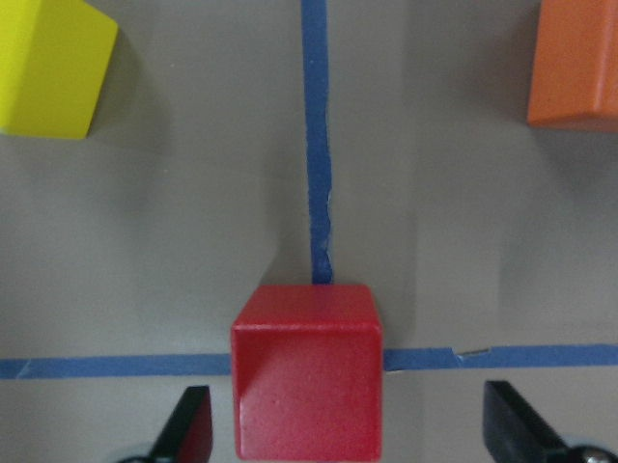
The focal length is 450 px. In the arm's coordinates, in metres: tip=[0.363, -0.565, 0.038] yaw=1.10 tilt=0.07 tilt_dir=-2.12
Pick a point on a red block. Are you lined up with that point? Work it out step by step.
Red block: at (307, 341)
Where the gripper would land: (345, 396)
Gap right in the picture ≈ -0.012 m
Gap up in the picture ≈ 0.025 m
Picture right, in the arm's axes = (cos(yaw), sin(yaw)) = (cos(1.10), sin(1.10)) = (0.454, 0.891)
Picture up, in the arm's axes = (-sin(yaw), cos(yaw)) = (-0.891, 0.454)
Move = gap right * picture right + gap up * picture up = -0.012 * (0.454, 0.891) + 0.025 * (-0.891, 0.454) = (-0.028, 0.001) m
Target = tip + move = (0.363, -0.565) + (-0.028, 0.001) = (0.335, -0.564) m
Distance to move = sqrt((-0.028)^2 + 0.001^2) = 0.028 m
Lined up (within 0.02 m)? 0.028 >= 0.02, so no
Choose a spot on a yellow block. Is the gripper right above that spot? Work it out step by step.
Yellow block: at (56, 42)
Where the gripper would land: (345, 396)
Gap right in the picture ≈ -0.094 m
Gap up in the picture ≈ 0.123 m
Picture right, in the arm's axes = (cos(yaw), sin(yaw)) = (cos(1.10), sin(1.10)) = (0.454, 0.891)
Picture up, in the arm's axes = (-sin(yaw), cos(yaw)) = (-0.891, 0.454)
Move = gap right * picture right + gap up * picture up = -0.094 * (0.454, 0.891) + 0.123 * (-0.891, 0.454) = (-0.152, -0.028) m
Target = tip + move = (0.363, -0.565) + (-0.152, -0.028) = (0.211, -0.593) m
Distance to move = sqrt((-0.152)^2 + (-0.028)^2) = 0.155 m
Lined up (within 0.02 m)? 0.155 >= 0.02, so no
